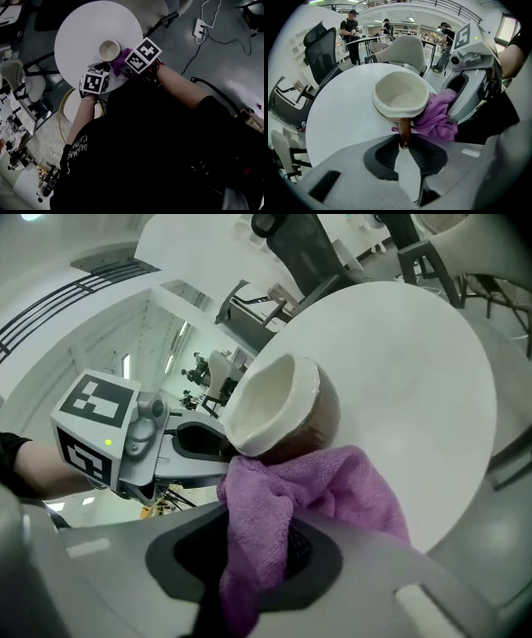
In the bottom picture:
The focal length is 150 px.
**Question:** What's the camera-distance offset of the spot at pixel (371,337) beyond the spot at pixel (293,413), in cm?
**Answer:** The spot at pixel (371,337) is farther from the camera than the spot at pixel (293,413) by 4.0 cm.

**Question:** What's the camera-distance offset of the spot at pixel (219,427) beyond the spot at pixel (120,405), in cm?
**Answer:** The spot at pixel (219,427) is farther from the camera than the spot at pixel (120,405) by 9.2 cm.

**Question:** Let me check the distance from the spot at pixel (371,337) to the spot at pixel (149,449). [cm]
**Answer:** The 3D distance between the spot at pixel (371,337) and the spot at pixel (149,449) comes to 24.9 cm.

